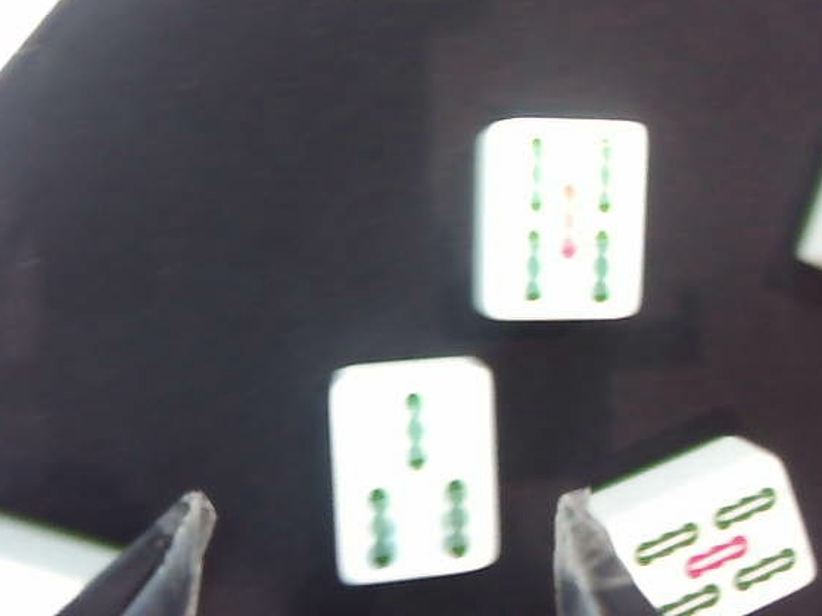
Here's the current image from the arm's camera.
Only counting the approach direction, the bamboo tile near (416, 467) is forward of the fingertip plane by 4.0 cm.
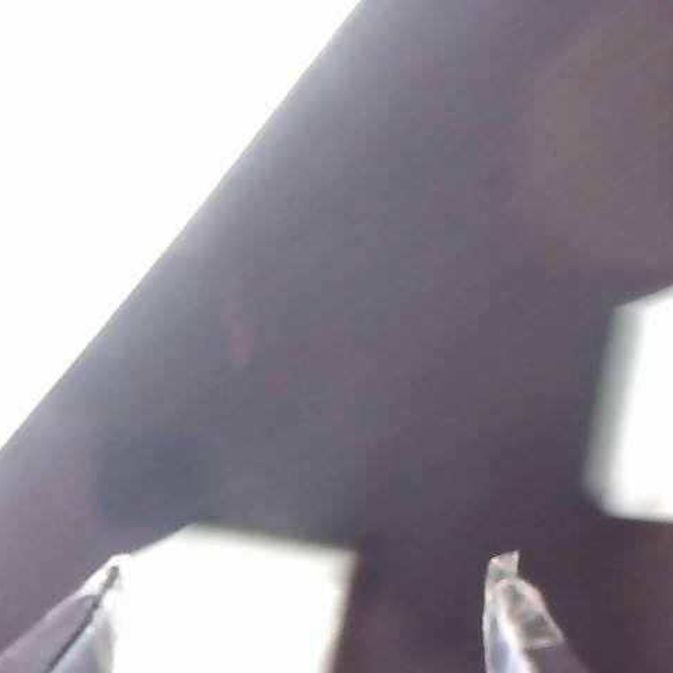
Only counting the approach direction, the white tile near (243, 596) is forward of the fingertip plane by 4.5 cm.
